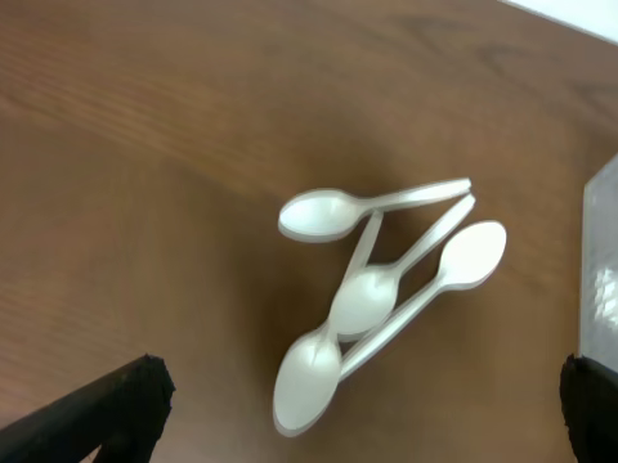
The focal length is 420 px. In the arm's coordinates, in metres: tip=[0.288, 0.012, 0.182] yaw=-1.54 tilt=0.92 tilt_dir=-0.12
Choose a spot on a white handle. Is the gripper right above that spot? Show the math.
White handle: pixel (430, 193)
Going straight down, the gripper lands at: (298, 414)
Offset right in the image ≈ 0.098 m
Offset up in the image ≈ 0.173 m
Image right, in the arm's axes = (cos(yaw), sin(yaw)) = (cos(-1.54), sin(-1.54)) = (0.031, -1.000)
Image up, in the arm's axes = (-sin(yaw), cos(yaw)) = (1.000, 0.031)
Move = offset right × image right + offset up × image up = 0.098 × (0.031, -1.000) + 0.173 × (1.000, 0.031) = (0.176, -0.093) m
New position = tip + move = (0.288, 0.012) + (0.176, -0.093) = (0.464, -0.081) m
Length of the move = √(0.176² + (-0.093)²) = 0.199 m
Lined up (within 0.02 m)? 0.199 ≥ 0.02, so no
